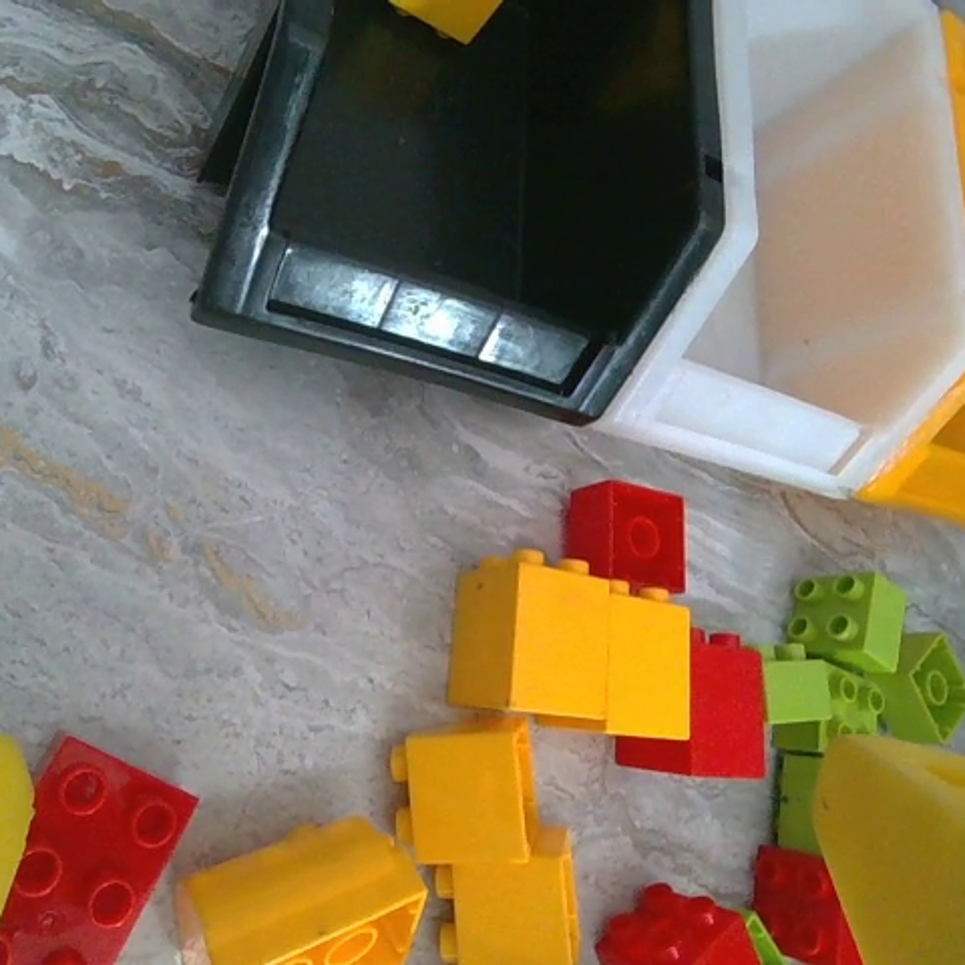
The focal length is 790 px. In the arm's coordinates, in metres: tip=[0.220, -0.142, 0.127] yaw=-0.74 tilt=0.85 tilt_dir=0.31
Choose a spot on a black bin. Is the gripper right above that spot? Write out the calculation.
Black bin: pixel (487, 216)
Spot straight below the gripper: (184, 738)
Error right in the picture ≈ 0.086 m
Error up in the picture ≈ 0.167 m
Picture right, in the arm's axes = (cos(yaw), sin(yaw)) = (cos(-0.74), sin(-0.74)) = (0.738, -0.674)
Picture up, in the arm's axes = (-sin(yaw), cos(yaw)) = (0.674, 0.738)
Move = error right × picture right + error up × picture up = 0.086 × (0.738, -0.674) + 0.167 × (0.674, 0.738) = (0.176, 0.065) m
Target = tip + move = (0.220, -0.142) + (0.176, 0.065) = (0.396, -0.077) m
Length of the move = √(0.176² + 0.065²) = 0.188 m
Lined up (within 0.02 m)? 0.188 ≥ 0.02, so no
